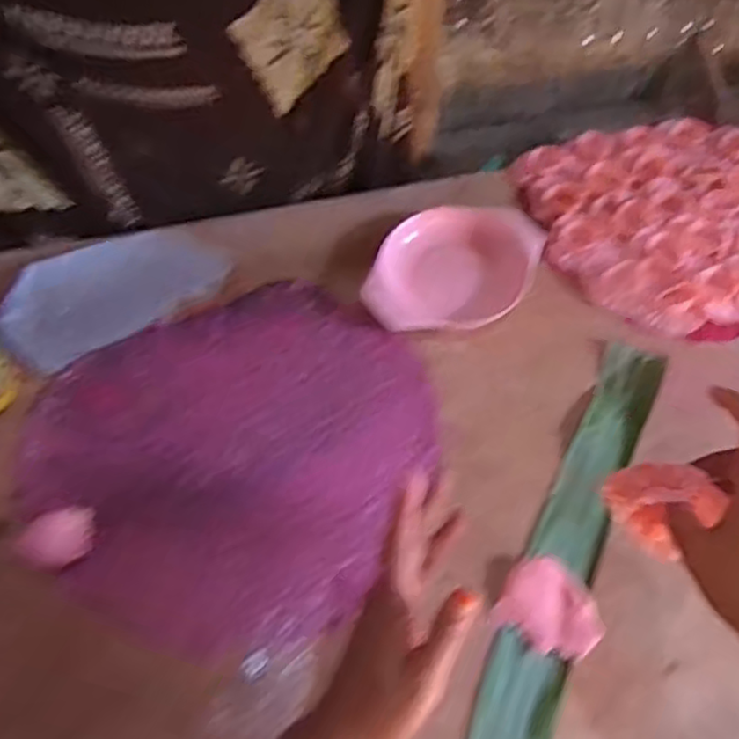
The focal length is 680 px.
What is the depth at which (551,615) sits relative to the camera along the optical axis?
51.6 centimetres

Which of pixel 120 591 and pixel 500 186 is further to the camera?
pixel 500 186

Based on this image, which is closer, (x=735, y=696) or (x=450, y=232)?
(x=735, y=696)

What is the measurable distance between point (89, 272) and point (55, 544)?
0.905 ft

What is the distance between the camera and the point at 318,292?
2.308 feet

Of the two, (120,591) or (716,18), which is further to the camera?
(716,18)

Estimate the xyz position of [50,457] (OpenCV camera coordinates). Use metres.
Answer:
(-0.257, 0.073, 0.610)

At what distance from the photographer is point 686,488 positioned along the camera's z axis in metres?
0.412

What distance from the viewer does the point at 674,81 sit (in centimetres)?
94.8

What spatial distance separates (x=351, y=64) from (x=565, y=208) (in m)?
0.270

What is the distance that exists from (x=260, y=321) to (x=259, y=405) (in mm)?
96

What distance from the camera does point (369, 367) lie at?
0.654m

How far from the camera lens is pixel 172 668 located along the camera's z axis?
525mm

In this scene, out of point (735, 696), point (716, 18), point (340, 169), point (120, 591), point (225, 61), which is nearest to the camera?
point (735, 696)

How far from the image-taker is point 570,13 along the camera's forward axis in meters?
0.847

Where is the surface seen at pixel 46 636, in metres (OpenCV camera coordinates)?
(-0.230, 0.196, 0.537)

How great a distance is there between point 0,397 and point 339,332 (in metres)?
0.289

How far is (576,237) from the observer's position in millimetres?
714

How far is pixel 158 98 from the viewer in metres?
0.667

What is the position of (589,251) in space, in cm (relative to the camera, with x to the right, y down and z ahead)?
(24.0, -12.7, 70.7)

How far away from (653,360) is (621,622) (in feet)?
0.833

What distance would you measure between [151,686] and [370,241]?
0.463m

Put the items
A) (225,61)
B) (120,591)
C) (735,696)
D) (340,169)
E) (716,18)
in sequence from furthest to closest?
(716,18)
(340,169)
(225,61)
(120,591)
(735,696)
